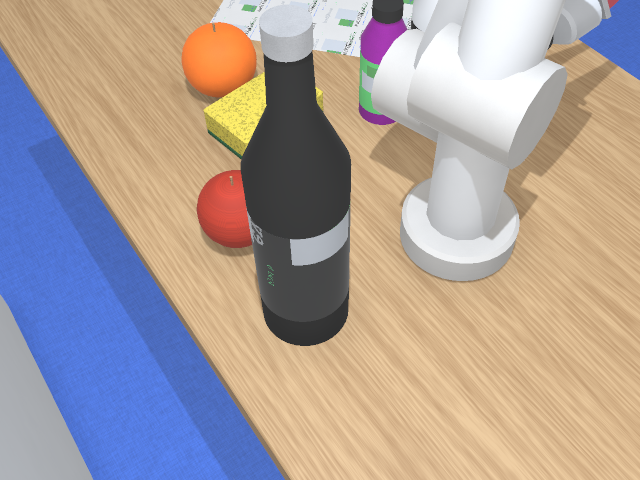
How far apart, point to point, are the spot at (380, 46) and the bottle at (297, 191)? Answer in centimetres. Number only. 29.6
How far apart, point to point, are the spot at (481, 221) and the spot at (485, 76)? Answer in centimetres. Number only. 15.5
How far apart, point to point, are the spot at (461, 419) and the spot at (421, 167)? Answer in centimetres. Number only. 27.5
How far apart, point to point, are the spot at (244, 133) and the spot at (68, 87)? Answer in centimetres. Number only. 24.7
